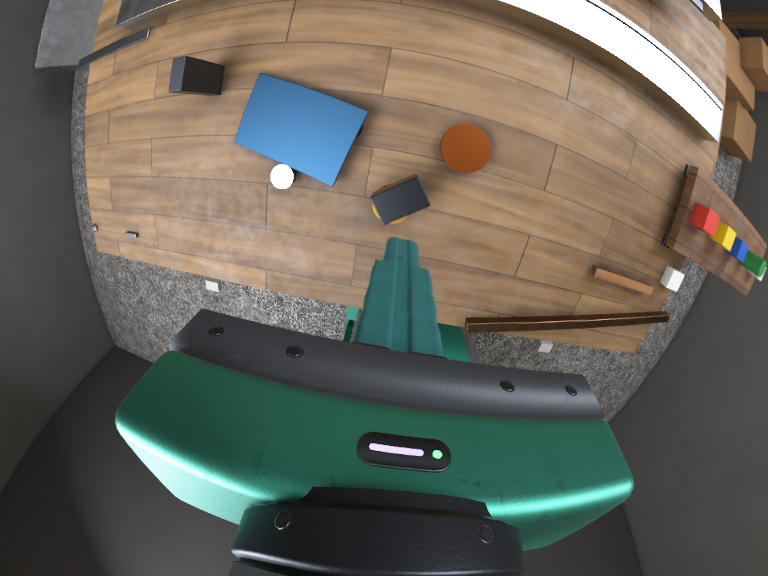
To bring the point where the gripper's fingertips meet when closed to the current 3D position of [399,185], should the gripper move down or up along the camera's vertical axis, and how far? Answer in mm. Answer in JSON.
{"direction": "up", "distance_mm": 129}

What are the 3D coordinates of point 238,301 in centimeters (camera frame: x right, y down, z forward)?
(-85.9, 8.0, 158.3)

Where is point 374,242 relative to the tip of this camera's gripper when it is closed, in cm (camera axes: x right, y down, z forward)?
(-2.9, -6.0, 32.7)

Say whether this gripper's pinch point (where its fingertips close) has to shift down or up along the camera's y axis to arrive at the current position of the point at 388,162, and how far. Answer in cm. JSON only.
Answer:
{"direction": "up", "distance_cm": 18.7}

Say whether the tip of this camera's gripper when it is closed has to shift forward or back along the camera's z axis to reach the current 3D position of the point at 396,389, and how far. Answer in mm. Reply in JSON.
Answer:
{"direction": "back", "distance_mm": 139}

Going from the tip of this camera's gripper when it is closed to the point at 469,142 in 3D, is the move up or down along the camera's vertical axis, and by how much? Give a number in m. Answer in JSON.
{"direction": "up", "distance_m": 0.211}

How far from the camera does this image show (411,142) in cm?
44.2

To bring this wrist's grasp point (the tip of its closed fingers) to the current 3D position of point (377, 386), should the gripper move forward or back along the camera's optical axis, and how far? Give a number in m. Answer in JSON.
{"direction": "back", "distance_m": 0.139}

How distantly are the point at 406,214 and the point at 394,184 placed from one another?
52mm

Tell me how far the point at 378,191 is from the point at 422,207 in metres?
0.075

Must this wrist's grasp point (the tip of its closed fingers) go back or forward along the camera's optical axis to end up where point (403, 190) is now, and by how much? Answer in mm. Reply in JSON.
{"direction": "forward", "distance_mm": 214}

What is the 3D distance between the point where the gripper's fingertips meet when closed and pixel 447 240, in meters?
0.337

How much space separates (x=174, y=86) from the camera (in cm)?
29.5

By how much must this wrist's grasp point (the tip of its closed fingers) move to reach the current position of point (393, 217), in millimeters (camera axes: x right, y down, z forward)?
(3, -85, 235)

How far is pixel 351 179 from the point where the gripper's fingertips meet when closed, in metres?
0.325

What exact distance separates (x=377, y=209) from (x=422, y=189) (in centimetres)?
7.5

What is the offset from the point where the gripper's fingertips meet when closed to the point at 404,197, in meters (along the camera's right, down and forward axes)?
(0.020, -0.112, 0.219)

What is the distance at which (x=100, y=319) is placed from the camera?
178.2 cm

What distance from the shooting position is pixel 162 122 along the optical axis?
1.391 feet

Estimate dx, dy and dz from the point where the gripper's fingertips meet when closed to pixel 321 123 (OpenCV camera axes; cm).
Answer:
(-11.3, -24.3, 20.9)
